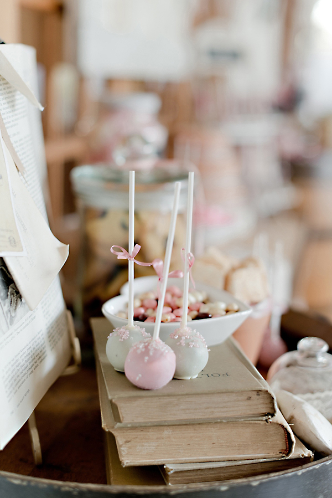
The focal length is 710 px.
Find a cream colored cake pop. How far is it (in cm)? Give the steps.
Position in the image: (185, 334)
Opposite edges: (187, 378), (190, 172)
Span in pixels = sqrt((190 - 187)^2 + (378 - 172)^2) = 206 px
Actual span ≈ 16.0 cm
Depth = focal length * actual span / span in pixels = 710 * 16.0 / 206 = 55.1 cm
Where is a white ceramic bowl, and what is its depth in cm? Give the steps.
Position in the image: (201, 325)
Opposite edges: (106, 301), (243, 320)
Span in pixels = sqrt((243 - 106)^2 + (320 - 301)^2) = 138 px
Actual span ≈ 12.0 cm
Depth = focal length * actual span / span in pixels = 710 * 12.0 / 138 = 61.7 cm
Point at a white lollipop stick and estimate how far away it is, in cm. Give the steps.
Position in the image: (167, 259)
Opposite edges: (155, 340), (179, 181)
Span in pixels = sqrt((179 - 155)^2 + (340 - 181)^2) = 161 px
Actual span ≈ 12.0 cm
Depth = focal length * actual span / span in pixels = 710 * 12.0 / 161 = 52.9 cm
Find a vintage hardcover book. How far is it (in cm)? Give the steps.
Position in the image: (196, 439)
Opposite edges: (103, 427), (292, 444)
Span in pixels = sqrt((292 - 103)^2 + (444 - 427)^2) = 190 px
Actual span ≈ 14.5 cm
Depth = focal length * actual span / span in pixels = 710 * 14.5 / 190 = 54.2 cm
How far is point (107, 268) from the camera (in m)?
0.807
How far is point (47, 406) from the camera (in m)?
0.721
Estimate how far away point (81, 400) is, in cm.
73.8
